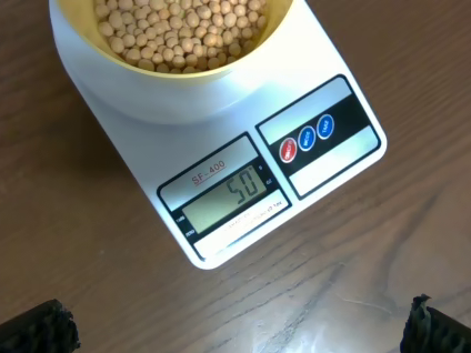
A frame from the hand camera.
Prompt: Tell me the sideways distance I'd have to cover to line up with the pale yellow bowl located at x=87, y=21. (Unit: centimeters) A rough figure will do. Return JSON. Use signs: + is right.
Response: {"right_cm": -7}

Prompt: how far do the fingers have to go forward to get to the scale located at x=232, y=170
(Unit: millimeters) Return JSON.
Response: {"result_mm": 138}

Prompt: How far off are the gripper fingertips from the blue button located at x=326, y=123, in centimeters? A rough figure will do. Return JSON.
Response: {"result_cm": 17}

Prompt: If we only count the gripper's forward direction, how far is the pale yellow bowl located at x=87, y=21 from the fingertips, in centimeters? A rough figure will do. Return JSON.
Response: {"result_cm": 12}

